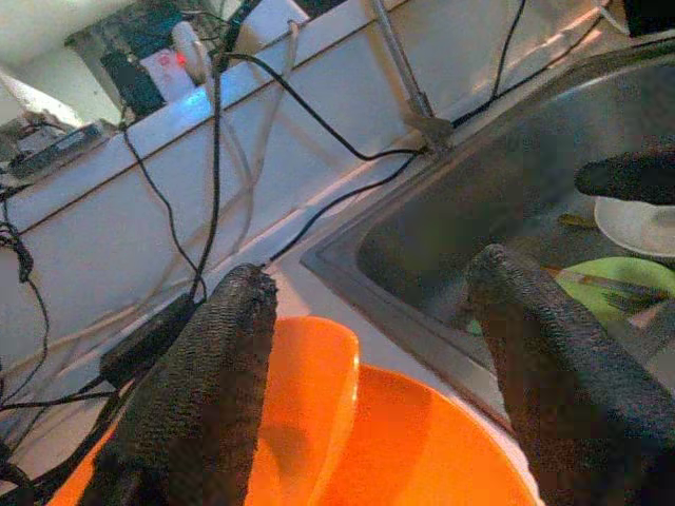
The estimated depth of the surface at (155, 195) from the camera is 20.3in.
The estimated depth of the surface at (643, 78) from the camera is 21.1in.
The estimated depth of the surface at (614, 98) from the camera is 22.2in.
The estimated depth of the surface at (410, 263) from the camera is 21.7in.
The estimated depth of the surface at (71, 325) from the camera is 20.3in.
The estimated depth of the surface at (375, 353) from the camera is 13.0in.
